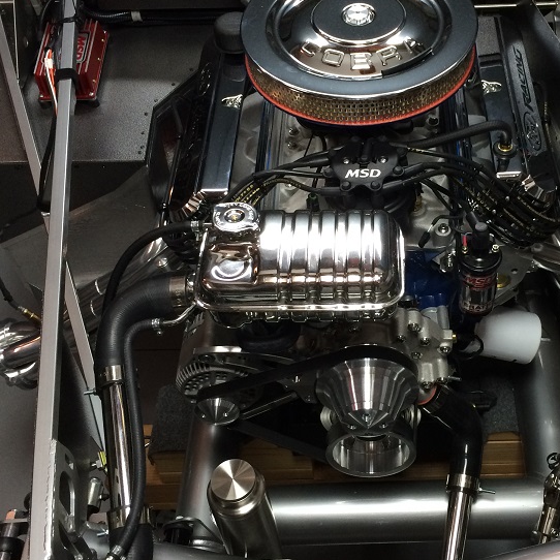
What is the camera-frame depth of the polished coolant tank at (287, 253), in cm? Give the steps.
Edge pixels: (200, 256), (404, 268)
Actual size parallel to the image plane ~ 28.4 cm
Size in pixels = sqrt((404 - 200)**2 + (268 - 256)**2) = 204 px
Focal length ~ 850 px
Distance = focal length * actual size / size in pixels = 850 * 28.4 / 204 = 118.3 cm
